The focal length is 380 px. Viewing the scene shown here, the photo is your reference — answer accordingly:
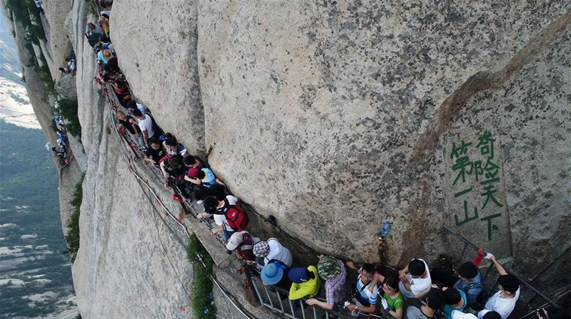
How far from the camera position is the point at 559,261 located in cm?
575

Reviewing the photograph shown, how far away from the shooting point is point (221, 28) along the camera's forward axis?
6324 mm

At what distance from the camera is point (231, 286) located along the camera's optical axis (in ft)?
21.2

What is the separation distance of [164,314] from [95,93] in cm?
774

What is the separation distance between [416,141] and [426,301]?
6.22 feet

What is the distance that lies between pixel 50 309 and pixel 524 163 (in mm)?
59018

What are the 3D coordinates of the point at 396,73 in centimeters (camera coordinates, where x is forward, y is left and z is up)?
(459, -133, 103)

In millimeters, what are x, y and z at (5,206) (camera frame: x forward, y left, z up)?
(78125, 57357, -9588)

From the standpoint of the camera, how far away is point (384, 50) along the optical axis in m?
4.59

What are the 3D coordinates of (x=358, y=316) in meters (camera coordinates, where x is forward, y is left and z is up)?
(5.02, -0.96, -2.06)

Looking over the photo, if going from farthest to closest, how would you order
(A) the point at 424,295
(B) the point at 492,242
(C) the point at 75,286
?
(C) the point at 75,286, (B) the point at 492,242, (A) the point at 424,295

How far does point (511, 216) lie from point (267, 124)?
12.2 ft

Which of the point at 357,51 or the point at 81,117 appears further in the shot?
the point at 81,117

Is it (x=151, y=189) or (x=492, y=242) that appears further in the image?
(x=151, y=189)

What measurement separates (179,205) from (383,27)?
5328 millimetres

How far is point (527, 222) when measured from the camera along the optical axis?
5.44m

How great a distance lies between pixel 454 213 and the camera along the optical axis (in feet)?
17.5

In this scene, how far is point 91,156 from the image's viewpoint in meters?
13.1

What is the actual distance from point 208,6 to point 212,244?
4.19m

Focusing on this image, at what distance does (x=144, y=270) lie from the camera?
902 centimetres

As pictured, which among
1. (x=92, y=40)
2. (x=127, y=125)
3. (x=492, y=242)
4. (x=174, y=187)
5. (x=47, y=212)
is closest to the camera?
(x=492, y=242)

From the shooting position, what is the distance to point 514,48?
4602 mm

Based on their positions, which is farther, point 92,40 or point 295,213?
point 92,40
